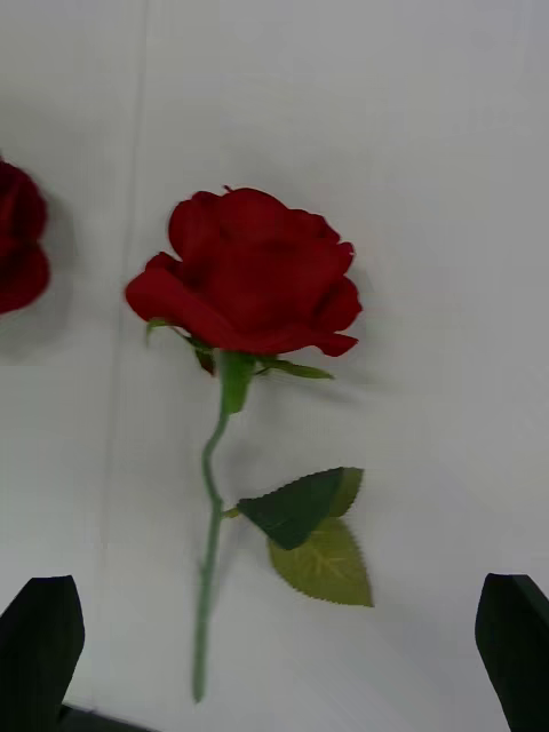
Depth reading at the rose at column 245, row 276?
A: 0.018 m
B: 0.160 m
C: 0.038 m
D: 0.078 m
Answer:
B: 0.160 m
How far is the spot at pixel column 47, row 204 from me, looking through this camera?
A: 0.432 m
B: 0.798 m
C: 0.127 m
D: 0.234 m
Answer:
D: 0.234 m
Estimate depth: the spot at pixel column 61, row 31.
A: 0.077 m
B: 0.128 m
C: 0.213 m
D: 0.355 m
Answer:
C: 0.213 m
